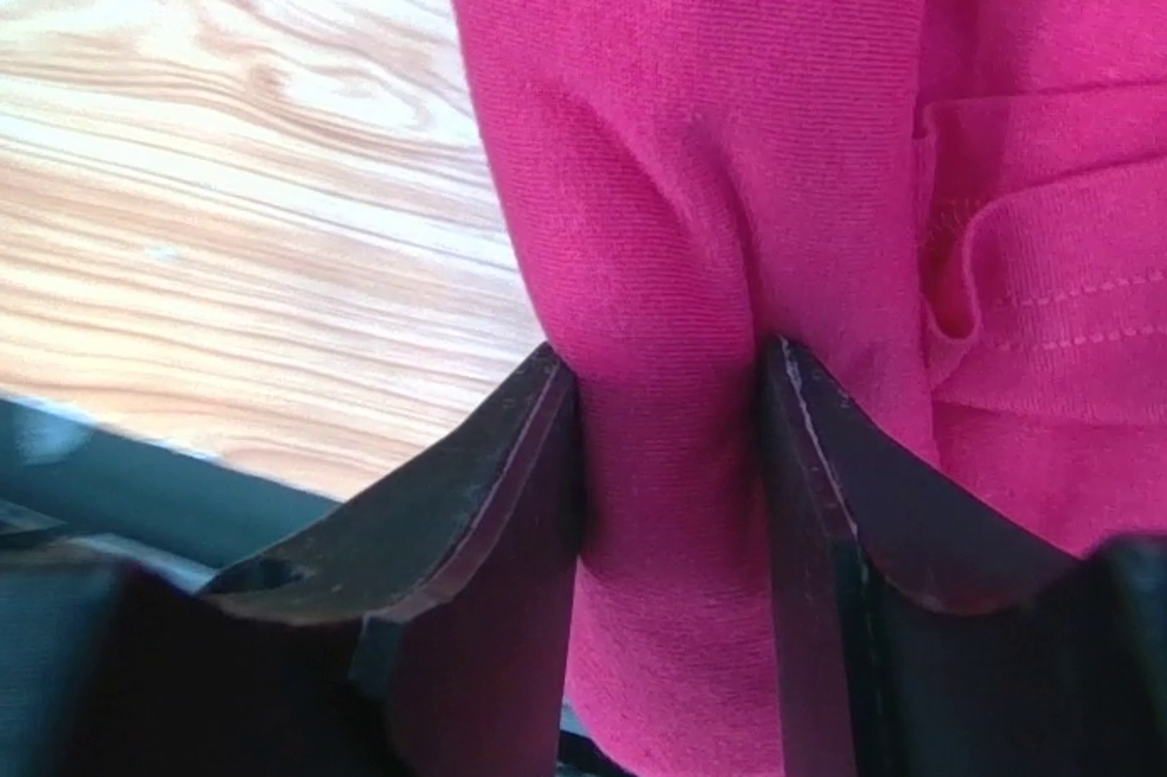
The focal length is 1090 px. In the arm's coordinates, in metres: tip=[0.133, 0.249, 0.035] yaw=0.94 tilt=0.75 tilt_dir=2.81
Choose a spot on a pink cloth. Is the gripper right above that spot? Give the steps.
Pink cloth: at (1115, 7)
Spot straight below the gripper: (665, 370)
Error right in the image ≈ 0.057 m
Error up in the image ≈ 0.048 m
Image right, in the arm's axes = (cos(yaw), sin(yaw)) = (cos(0.94), sin(0.94)) = (0.590, 0.808)
Image up, in the arm's axes = (-sin(yaw), cos(yaw)) = (-0.808, 0.590)
Move = error right * image right + error up * image up = 0.057 * (0.590, 0.808) + 0.048 * (-0.808, 0.590) = (-0.005, 0.074) m
Target = tip + move = (0.133, 0.249) + (-0.005, 0.074) = (0.128, 0.323) m
Distance to move = sqrt((-0.005)^2 + 0.074^2) = 0.074 m
Lined up (within 0.02 m)? 0.074 >= 0.02, so no
